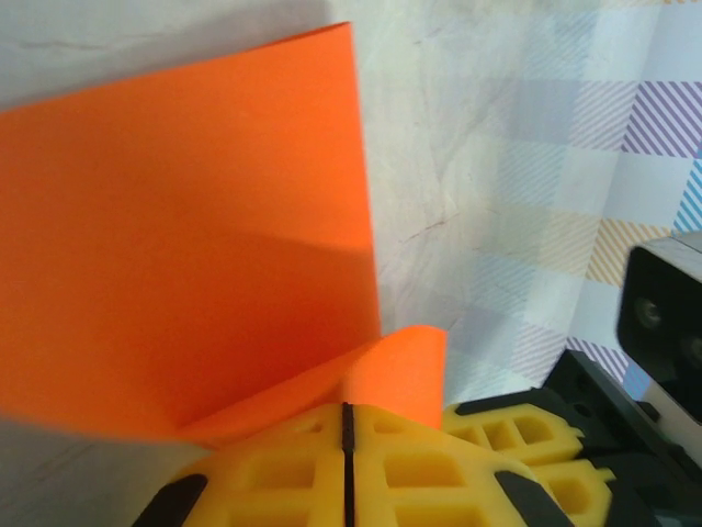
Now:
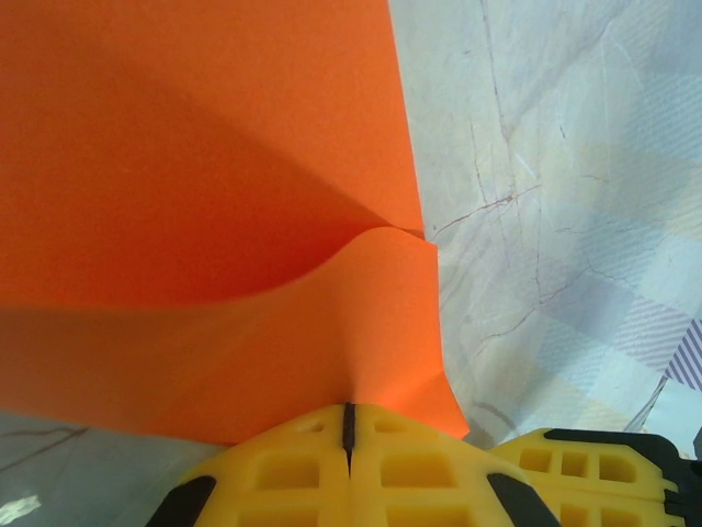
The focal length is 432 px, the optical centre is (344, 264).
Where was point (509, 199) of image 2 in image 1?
[442, 223]
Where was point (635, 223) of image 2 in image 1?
[520, 248]
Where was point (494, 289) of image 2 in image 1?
[435, 293]
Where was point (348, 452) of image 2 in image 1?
on the gripper
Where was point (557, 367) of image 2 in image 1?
[479, 368]
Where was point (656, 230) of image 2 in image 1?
[534, 255]
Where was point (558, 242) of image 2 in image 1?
[473, 259]
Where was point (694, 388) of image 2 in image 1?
hidden
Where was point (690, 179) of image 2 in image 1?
[551, 216]
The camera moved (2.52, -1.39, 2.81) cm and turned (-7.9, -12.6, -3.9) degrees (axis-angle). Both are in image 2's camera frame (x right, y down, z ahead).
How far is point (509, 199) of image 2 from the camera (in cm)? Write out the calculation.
Match in image 1: (442, 223)
Lens distortion: small
Corrected for the turn = (442, 223) rotated by (7.9, 12.6, 3.9) degrees = (558, 167)
Parallax in x = 558 − 509 = 49 px
Pixels from centre = 558 − 344 = 214 px
Depth = (focal length × move right − pixels from centre × move ahead) / parallax = (432 × 2.52 − 214 × 2.81) / 49 = (1088.64 − 601.34) / 49 = 487.3 / 49 = 9.9 cm
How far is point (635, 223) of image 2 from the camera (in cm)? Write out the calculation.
Match in image 1: (520, 248)
Lens distortion: small
Corrected for the turn = (520, 248) rotated by (7.9, 12.6, 3.9) degrees = (651, 199)
Parallax in y = 199 − 223 = -24 px
Pixels from centre = 199 − 264 = -65 px
Depth = (focal length × move down − pixels from centre × move ahead) / parallax = (432 × (-1.39) − (-65) × 2.81) / (-24) = (-600.48 − (-182.65)) / (-24) = -417.83 / (-24) = 17.4 cm
